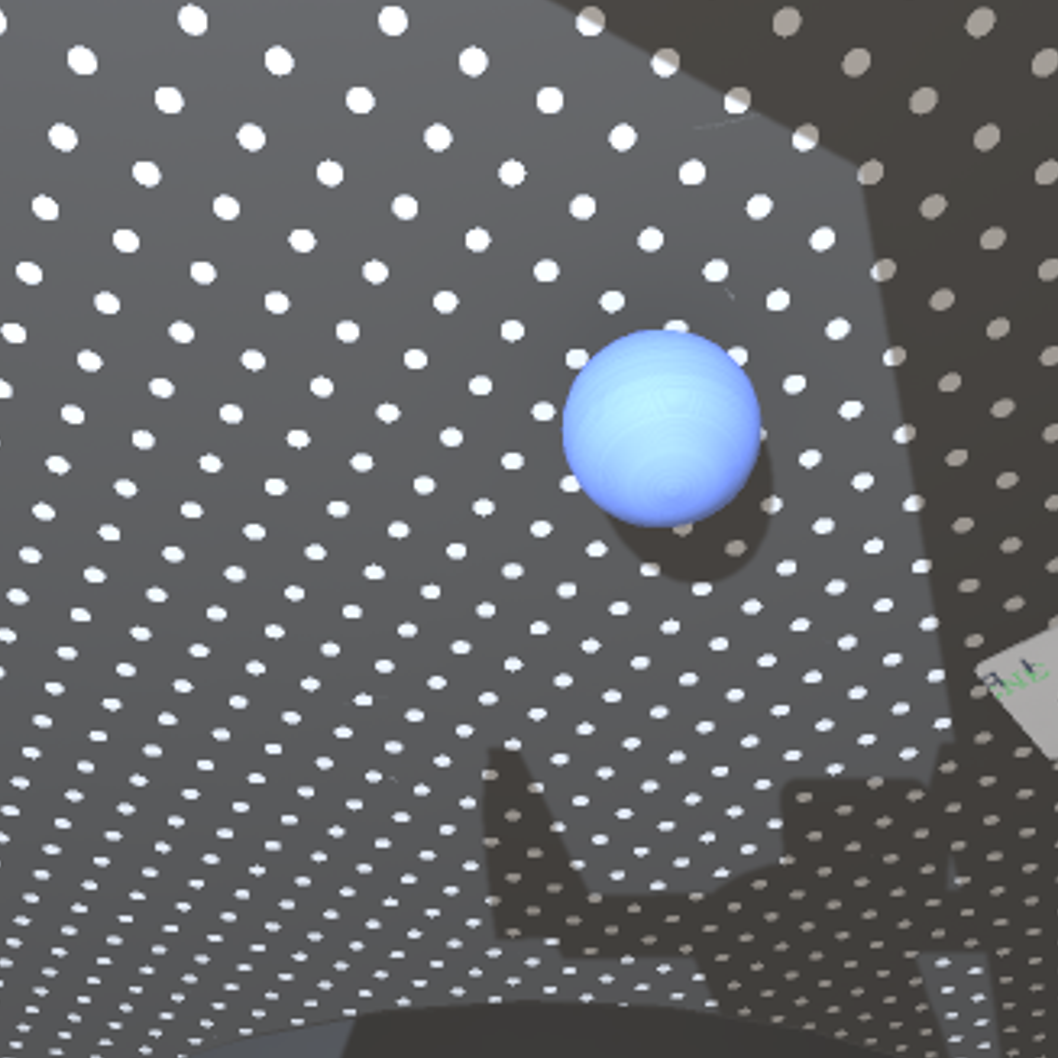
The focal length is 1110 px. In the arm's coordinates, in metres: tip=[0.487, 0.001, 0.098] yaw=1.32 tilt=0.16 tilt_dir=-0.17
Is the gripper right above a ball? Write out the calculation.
Ball: pixel (661, 428)
Going straight down, the gripper lands at: (508, 135)
Gap right in the picture ~ 0.028 m
Gap up in the picture ~ -0.040 m
Picture right, in the arm's axes = (cos(yaw), sin(yaw)) = (cos(1.32), sin(1.32)) = (0.248, 0.969)
Picture up, in the arm's axes = (-sin(yaw), cos(yaw)) = (-0.969, 0.248)
Move = gap right * picture right + gap up * picture up = 0.028 * (0.248, 0.969) + (-0.040) * (-0.969, 0.248) = (0.046, 0.017) m
Target = tip + move = (0.487, 0.001) + (0.046, 0.017) = (0.533, 0.018) m
Length of the move = sqrt(0.046**2 + 0.017**2) = 0.049 m
Lined up (within 0.02 m)? 0.049 >= 0.02, so no
